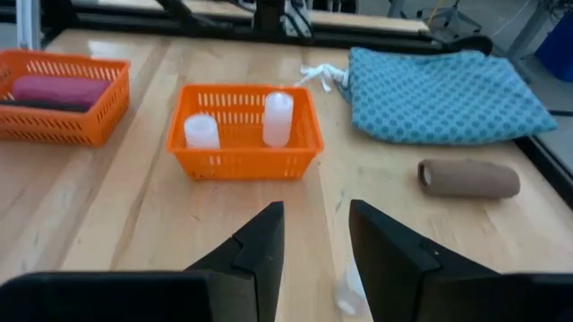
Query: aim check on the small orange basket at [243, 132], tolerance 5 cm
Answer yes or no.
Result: no
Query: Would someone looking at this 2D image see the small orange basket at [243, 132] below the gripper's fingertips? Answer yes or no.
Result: No.
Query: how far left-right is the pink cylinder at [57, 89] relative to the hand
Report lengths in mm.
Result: 280 mm to the left, more or less.
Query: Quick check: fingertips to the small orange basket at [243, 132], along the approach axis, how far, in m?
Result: 0.261 m forward.
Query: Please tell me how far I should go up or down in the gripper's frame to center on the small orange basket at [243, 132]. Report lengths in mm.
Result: Go 36 mm down.
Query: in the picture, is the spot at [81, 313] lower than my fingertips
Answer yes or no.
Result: Yes.
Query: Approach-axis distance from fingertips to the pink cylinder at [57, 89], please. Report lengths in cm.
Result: 25.0 cm forward.
